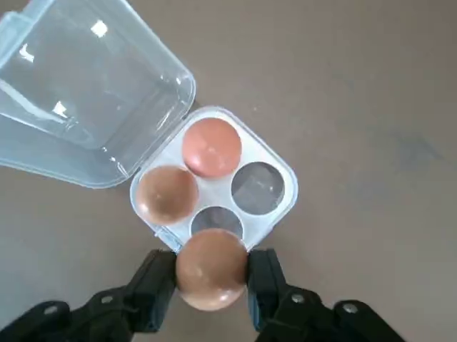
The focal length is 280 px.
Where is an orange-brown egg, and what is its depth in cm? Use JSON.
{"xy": [211, 262], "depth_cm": 12.4}
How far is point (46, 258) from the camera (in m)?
0.24
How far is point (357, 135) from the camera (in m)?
0.23
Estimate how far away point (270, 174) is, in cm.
21.9
